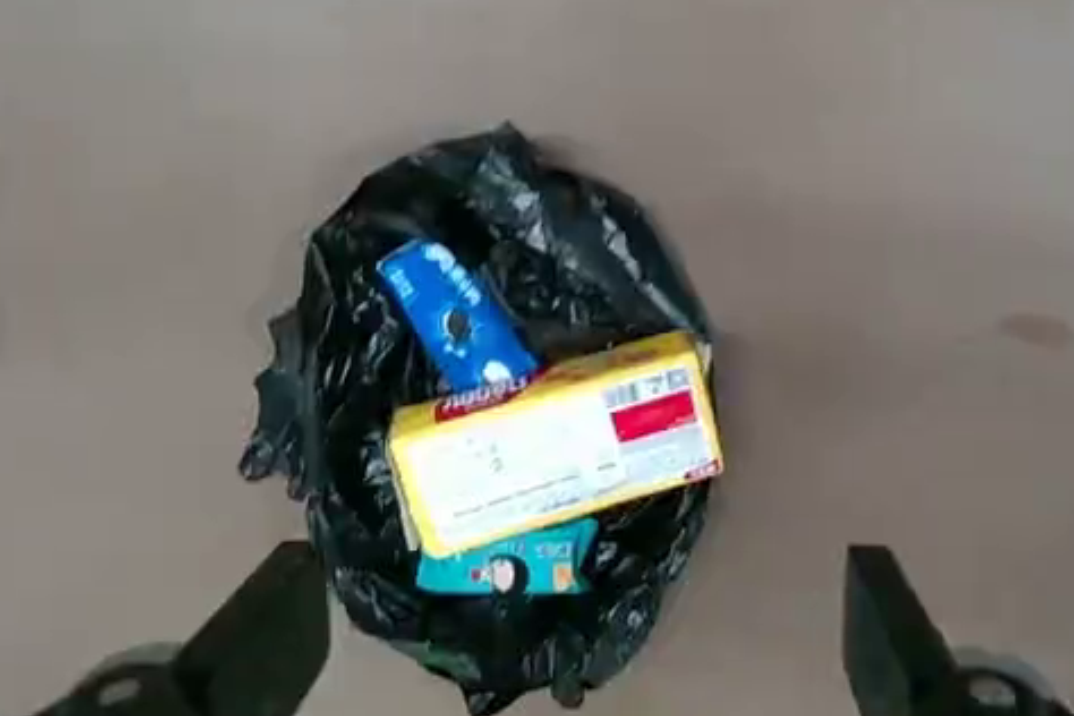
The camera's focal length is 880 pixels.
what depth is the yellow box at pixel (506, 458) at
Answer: 55.6 centimetres.
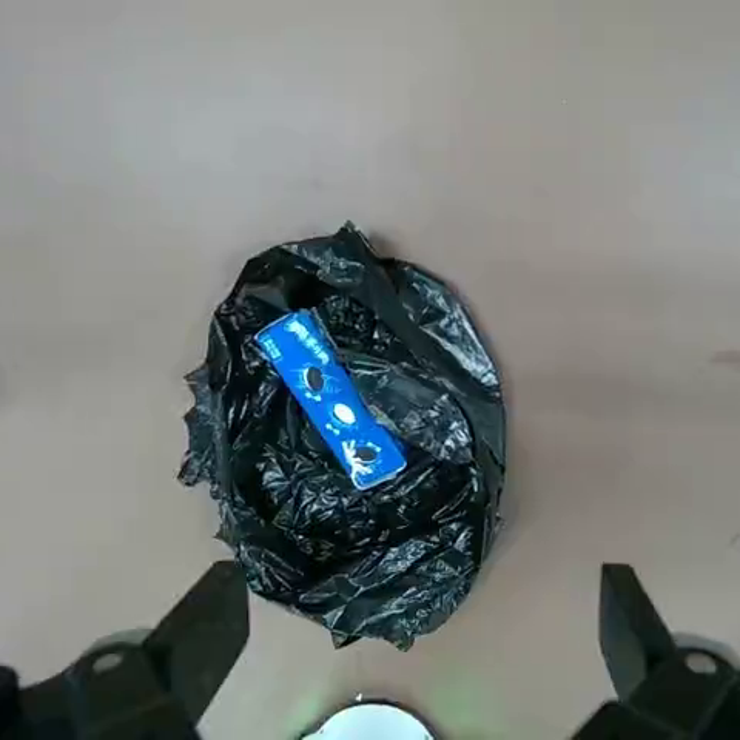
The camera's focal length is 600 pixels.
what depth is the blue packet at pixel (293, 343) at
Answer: 52.7 centimetres.
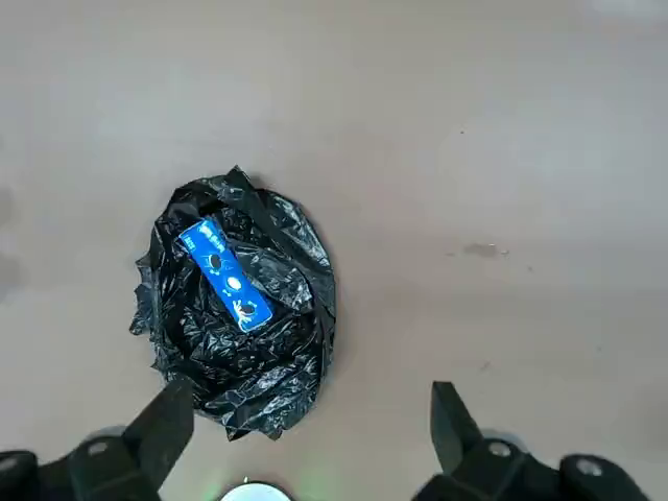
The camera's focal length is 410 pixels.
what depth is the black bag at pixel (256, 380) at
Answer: 64.1 centimetres.
